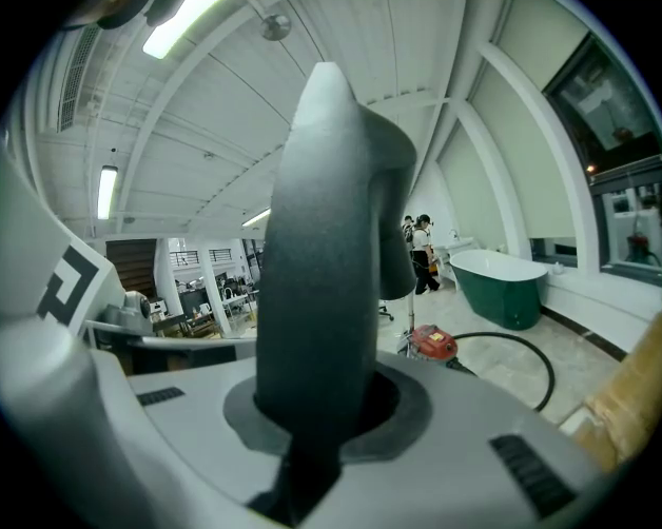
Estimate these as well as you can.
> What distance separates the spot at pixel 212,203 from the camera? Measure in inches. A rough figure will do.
104 in.
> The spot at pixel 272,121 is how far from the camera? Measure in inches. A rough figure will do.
60 in.
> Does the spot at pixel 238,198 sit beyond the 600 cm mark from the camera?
No.
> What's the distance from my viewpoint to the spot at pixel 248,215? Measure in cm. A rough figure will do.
382 cm.
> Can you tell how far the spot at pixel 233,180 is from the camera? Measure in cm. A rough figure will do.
237 cm.
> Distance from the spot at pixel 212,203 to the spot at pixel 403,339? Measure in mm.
3732 mm.
